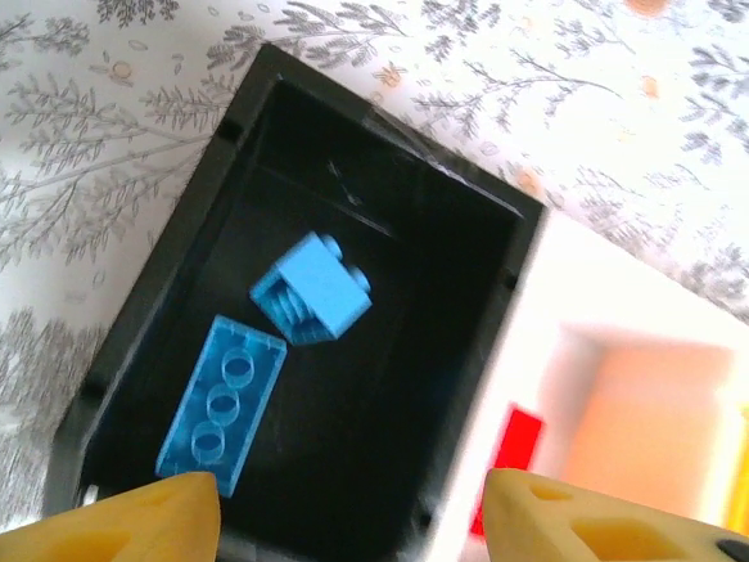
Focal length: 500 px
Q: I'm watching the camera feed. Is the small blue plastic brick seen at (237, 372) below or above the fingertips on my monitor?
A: above
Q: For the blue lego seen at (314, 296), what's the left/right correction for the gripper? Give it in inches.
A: 0.5 in to the left
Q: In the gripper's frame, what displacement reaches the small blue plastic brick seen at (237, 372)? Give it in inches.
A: 1.8 in to the left, 1.6 in down, 4.1 in forward
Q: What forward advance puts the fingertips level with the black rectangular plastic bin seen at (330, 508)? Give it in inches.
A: 4.0 in
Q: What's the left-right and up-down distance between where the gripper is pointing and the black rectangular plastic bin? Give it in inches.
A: 0.3 in to the left, 4.5 in down
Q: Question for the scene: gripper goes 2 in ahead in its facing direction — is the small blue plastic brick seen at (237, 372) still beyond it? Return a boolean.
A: true
